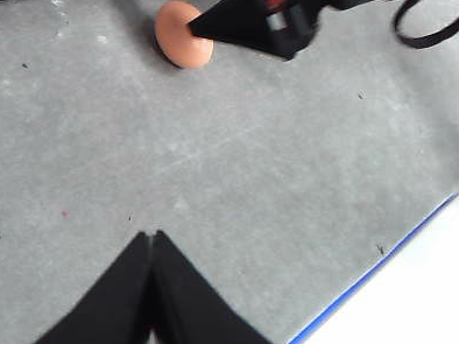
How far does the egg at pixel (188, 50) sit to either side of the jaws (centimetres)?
2.8 centimetres to the right
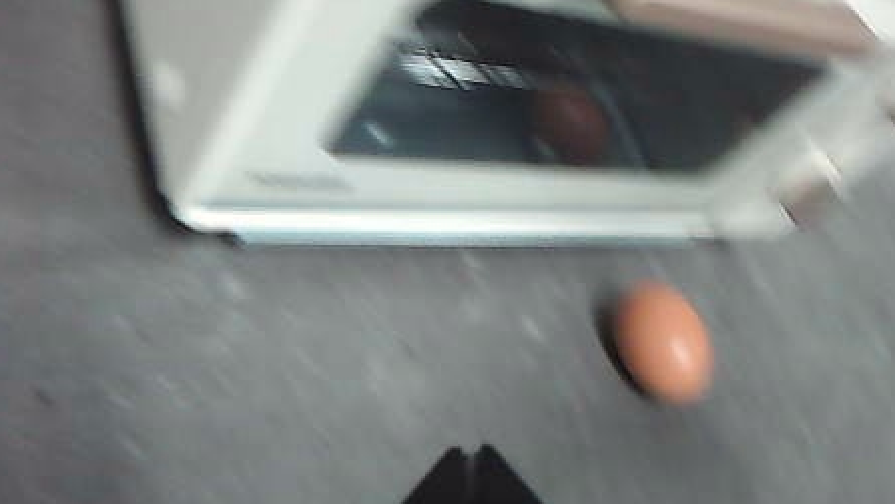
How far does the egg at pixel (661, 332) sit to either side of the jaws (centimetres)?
9.2 centimetres to the right
